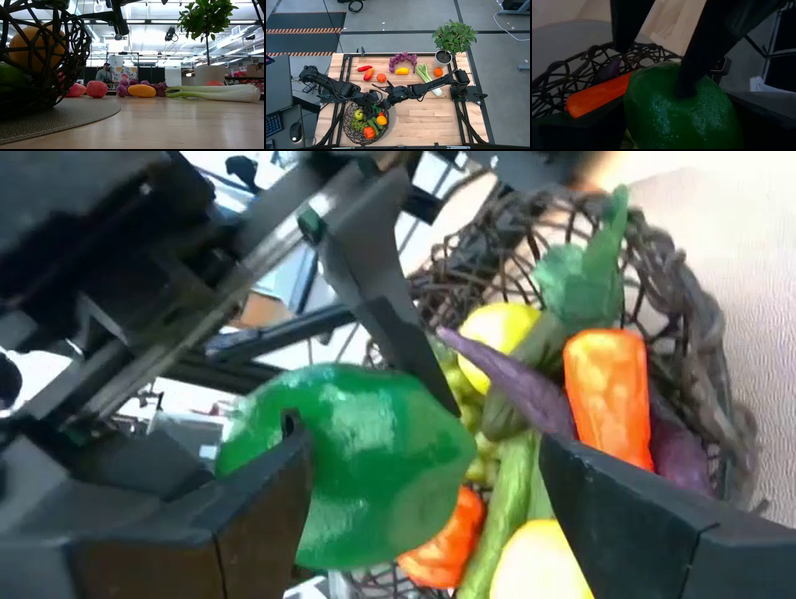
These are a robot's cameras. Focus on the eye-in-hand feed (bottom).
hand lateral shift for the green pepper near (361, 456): Left by 19 millimeters
